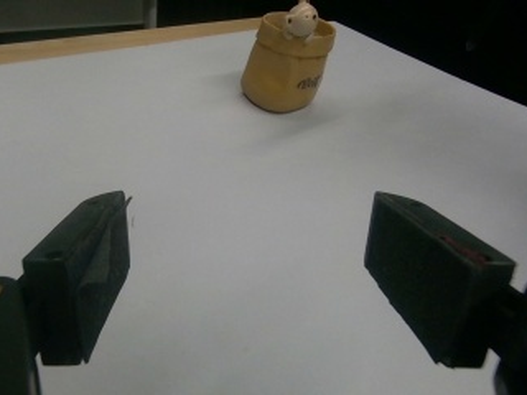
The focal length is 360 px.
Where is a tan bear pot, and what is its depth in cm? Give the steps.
Pixel: (282, 74)
Opposite edges: (253, 51), (321, 74)
Span in pixels = sqrt((321 - 253)^2 + (74 - 51)^2) = 72 px
True span ≈ 7.3 cm
Distance = focal length * true span / span in pixels = 360 * 7.3 / 72 = 36.5 cm
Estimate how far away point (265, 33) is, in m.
0.34
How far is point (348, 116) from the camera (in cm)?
39.2
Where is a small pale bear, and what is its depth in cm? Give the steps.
Pixel: (307, 23)
Opposite edges: (285, 17), (316, 23)
Span in pixels = sqrt((316 - 285)^2 + (23 - 17)^2) = 32 px
True span ≈ 2.7 cm
Distance = focal length * true span / span in pixels = 360 * 2.7 / 32 = 30.4 cm
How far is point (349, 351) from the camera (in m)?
0.19
